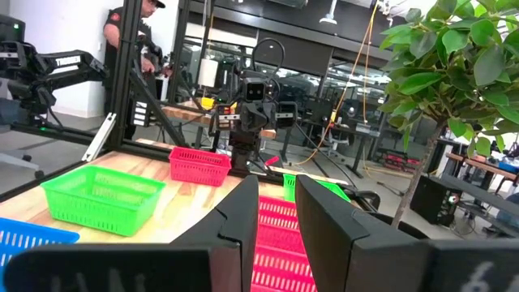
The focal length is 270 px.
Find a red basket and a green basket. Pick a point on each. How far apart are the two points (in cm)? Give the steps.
Red basket: pixel (199, 166), depth ≈ 64.8 cm
Green basket: pixel (289, 182), depth ≈ 72.7 cm
Difference across the image ≈ 23.4 cm
Depth difference = 72.7 − 64.8 = 7.9 cm
Total distance = √(difference across the image² + depth difference²) = √(23.4² + 7.9²) = 24.7 cm
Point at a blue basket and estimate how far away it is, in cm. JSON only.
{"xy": [24, 235], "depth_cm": 29.5}
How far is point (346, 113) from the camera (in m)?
4.257
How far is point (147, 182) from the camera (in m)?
0.483
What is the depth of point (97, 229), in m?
0.406
